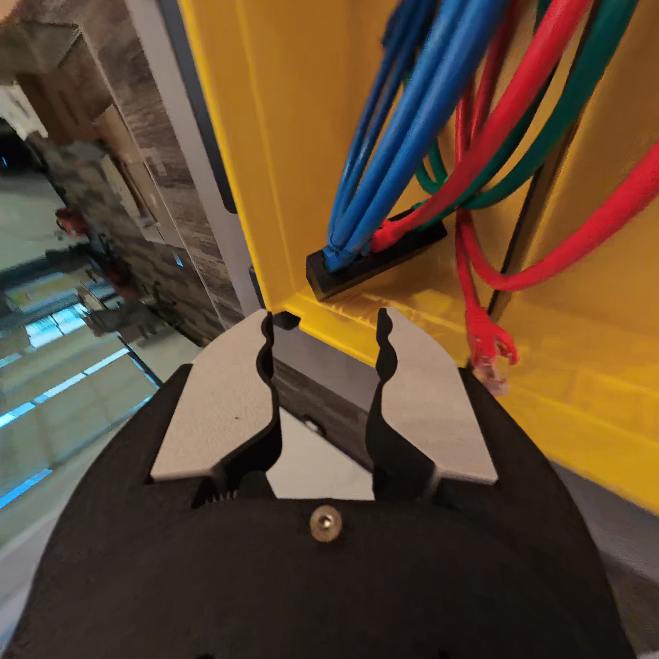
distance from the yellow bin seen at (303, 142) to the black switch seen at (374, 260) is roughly 9 cm
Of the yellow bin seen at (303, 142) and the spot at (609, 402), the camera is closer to the spot at (609, 402).
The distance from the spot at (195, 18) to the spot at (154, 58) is 28 cm.
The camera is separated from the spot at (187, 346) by 438 cm.
